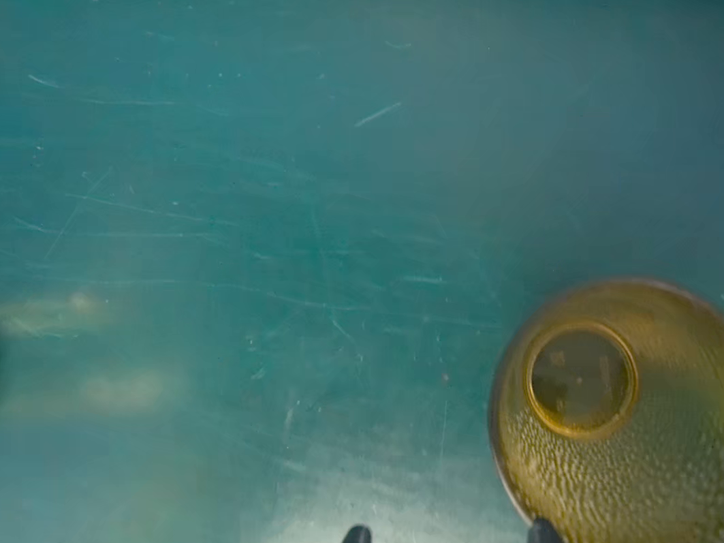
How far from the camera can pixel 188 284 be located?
9.53 inches

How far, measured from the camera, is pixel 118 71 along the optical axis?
26.4 cm

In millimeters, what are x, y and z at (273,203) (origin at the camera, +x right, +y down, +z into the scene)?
(-40, -30, 233)

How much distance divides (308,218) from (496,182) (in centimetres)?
9.0

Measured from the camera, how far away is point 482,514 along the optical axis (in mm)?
192

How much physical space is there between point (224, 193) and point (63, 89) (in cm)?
10.7

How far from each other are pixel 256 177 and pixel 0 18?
6.80 inches

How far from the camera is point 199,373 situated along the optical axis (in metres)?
0.236

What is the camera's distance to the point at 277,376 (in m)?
0.225

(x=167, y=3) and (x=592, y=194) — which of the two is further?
(x=167, y=3)

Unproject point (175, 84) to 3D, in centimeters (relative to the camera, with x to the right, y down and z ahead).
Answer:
(-9.1, -8.8, 25.4)

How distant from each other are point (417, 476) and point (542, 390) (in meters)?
0.067

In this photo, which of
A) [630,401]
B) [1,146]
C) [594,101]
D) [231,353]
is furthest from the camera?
[1,146]

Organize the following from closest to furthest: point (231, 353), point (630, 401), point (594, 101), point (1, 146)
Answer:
point (630, 401)
point (594, 101)
point (231, 353)
point (1, 146)

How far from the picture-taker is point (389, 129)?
219 millimetres

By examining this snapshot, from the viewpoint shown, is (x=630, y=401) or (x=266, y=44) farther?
(x=266, y=44)

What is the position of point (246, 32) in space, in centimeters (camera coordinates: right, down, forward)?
(-5.5, -11.1, 24.5)

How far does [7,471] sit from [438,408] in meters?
0.223

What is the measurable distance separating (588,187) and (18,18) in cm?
30.9

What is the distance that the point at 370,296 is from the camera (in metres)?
0.214

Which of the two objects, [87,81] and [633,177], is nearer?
[633,177]

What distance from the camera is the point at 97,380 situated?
25.3 cm

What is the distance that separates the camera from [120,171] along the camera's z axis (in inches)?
10.18
